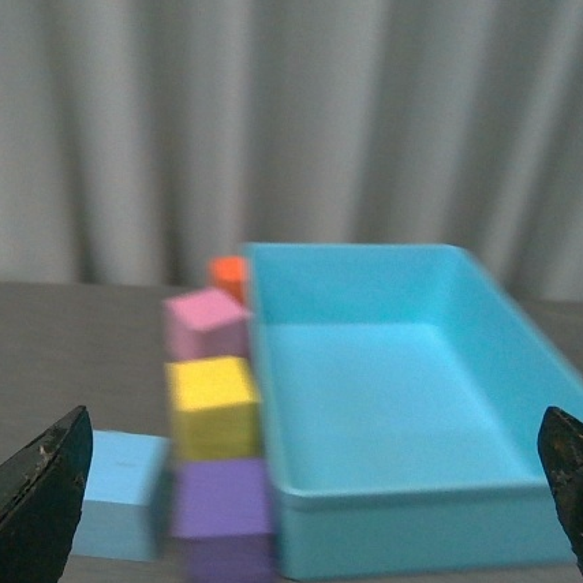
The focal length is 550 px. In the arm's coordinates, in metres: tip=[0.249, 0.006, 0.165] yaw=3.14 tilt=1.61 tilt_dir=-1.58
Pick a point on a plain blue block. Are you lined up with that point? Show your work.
Plain blue block: at (120, 511)
Going straight down, the gripper lands: below the image
Error right in the image ≈ -0.104 m
Error up in the image ≈ 0.167 m
Image right, in the arm's axes = (cos(yaw), sin(yaw)) = (cos(3.14), sin(3.14)) = (-1.000, 0.002)
Image up, in the arm's axes = (-sin(yaw), cos(yaw)) = (-0.002, -1.000)
Move = error right × image right + error up × image up = -0.104 × (-1.000, 0.002) + 0.167 × (-0.002, -1.000) = (0.104, -0.167) m
Goal = tip + move = (0.249, 0.006) + (0.104, -0.167) = (0.353, -0.161) m
Length of the move = √(0.104² + (-0.167)²) = 0.197 m
Lined up (within 0.02 m)? 0.197 ≥ 0.02, so no
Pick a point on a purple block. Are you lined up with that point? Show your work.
Purple block: at (223, 516)
Going straight down, the gripper lands: below the image
Error right in the image ≈ -0.037 m
Error up in the image ≈ 0.159 m
Image right, in the arm's axes = (cos(yaw), sin(yaw)) = (cos(3.14), sin(3.14)) = (-1.000, 0.002)
Image up, in the arm's axes = (-sin(yaw), cos(yaw)) = (-0.002, -1.000)
Move = error right × image right + error up × image up = -0.037 × (-1.000, 0.002) + 0.159 × (-0.002, -1.000) = (0.037, -0.159) m
Goal = tip + move = (0.249, 0.006) + (0.037, -0.159) = (0.286, -0.153) m
Length of the move = √(0.037² + (-0.159)²) = 0.163 m
Lined up (within 0.02 m)? 0.163 ≥ 0.02, so no
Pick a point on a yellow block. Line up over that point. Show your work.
Yellow block: at (213, 403)
Going straight down, the gripper lands: below the image
Error right in the image ≈ -0.050 m
Error up in the image ≈ 0.258 m
Image right, in the arm's axes = (cos(yaw), sin(yaw)) = (cos(3.14), sin(3.14)) = (-1.000, 0.002)
Image up, in the arm's axes = (-sin(yaw), cos(yaw)) = (-0.002, -1.000)
Move = error right × image right + error up × image up = -0.050 × (-1.000, 0.002) + 0.258 × (-0.002, -1.000) = (0.049, -0.258) m
Goal = tip + move = (0.249, 0.006) + (0.049, -0.258) = (0.298, -0.252) m
Length of the move = √(0.049² + (-0.258)²) = 0.263 m
Lined up before moving (within 0.02 m)? 0.263 ≥ 0.02, so no
